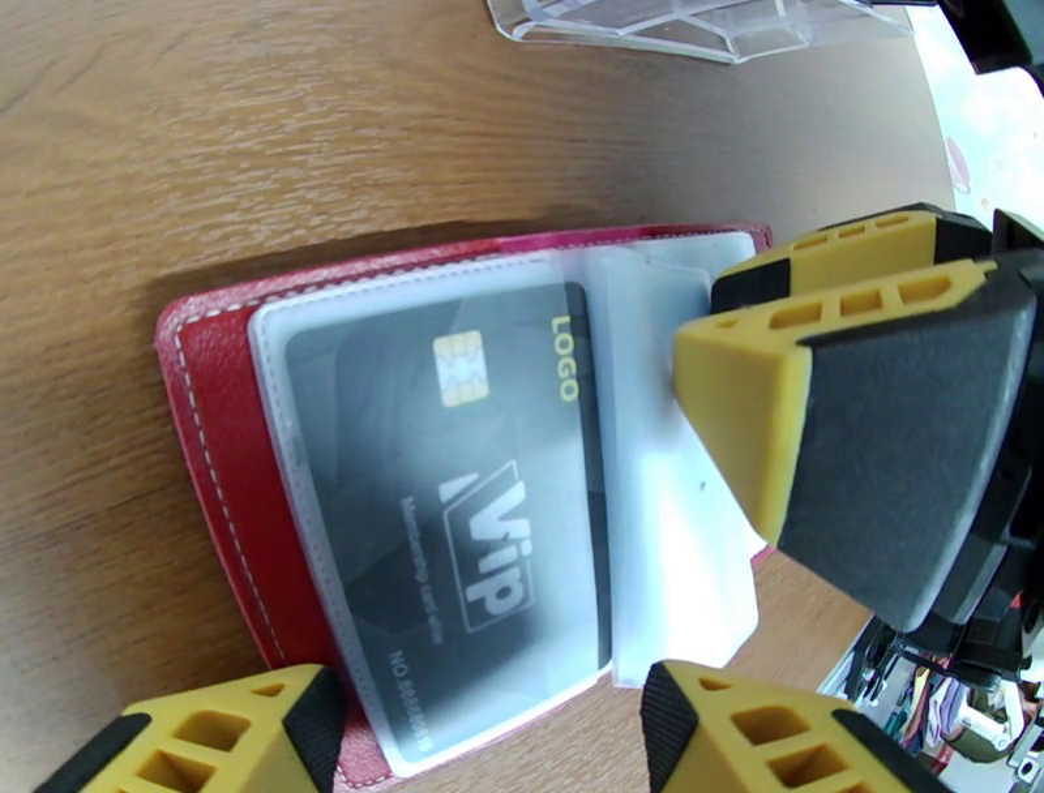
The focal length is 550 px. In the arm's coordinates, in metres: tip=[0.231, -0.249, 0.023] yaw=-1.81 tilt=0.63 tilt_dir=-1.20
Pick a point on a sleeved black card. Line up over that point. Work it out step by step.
Sleeved black card: pixel (444, 521)
Going straight down, the gripper lands at: (494, 664)
Offset right in the image ≈ -0.010 m
Offset up in the image ≈ 0.031 m
Image right, in the arm's axes = (cos(yaw), sin(yaw)) = (cos(-1.81), sin(-1.81)) = (-0.237, -0.972)
Image up, in the arm's axes = (-sin(yaw), cos(yaw)) = (0.972, -0.237)
Move = offset right × image right + offset up × image up = -0.010 × (-0.237, -0.972) + 0.031 × (0.972, -0.237) = (0.033, 0.002) m
Target = tip + move = (0.231, -0.249) + (0.033, 0.002) = (0.264, -0.247) m
Length of the move = √(0.033² + 0.002²) = 0.033 m
Lined up to begin with (within 0.02 m)? 0.033 ≥ 0.02, so no
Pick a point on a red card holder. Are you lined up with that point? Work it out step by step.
Red card holder: pixel (214, 431)
Going straight down, the gripper lands at: (494, 664)
Offset right in the image ≈ -0.044 m
Offset up in the image ≈ 0.047 m
Image right, in the arm's axes = (cos(yaw), sin(yaw)) = (cos(-1.81), sin(-1.81)) = (-0.237, -0.972)
Image up, in the arm's axes = (-sin(yaw), cos(yaw)) = (0.972, -0.237)
Move = offset right × image right + offset up × image up = -0.044 × (-0.237, -0.972) + 0.047 × (0.972, -0.237) = (0.056, 0.032) m
Target = tip + move = (0.231, -0.249) + (0.056, 0.032) = (0.287, -0.217) m
Length of the move = √(0.056² + 0.032²) = 0.064 m
Lined up (within 0.02 m)? 0.064 ≥ 0.02, so no
